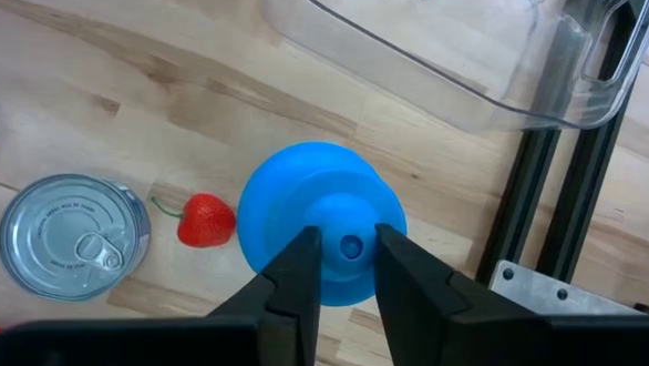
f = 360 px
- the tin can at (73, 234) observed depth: 24 cm.
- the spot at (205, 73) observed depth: 28 cm.
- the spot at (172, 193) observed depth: 28 cm.
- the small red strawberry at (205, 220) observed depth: 25 cm.
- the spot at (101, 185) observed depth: 24 cm.
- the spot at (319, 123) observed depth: 30 cm.
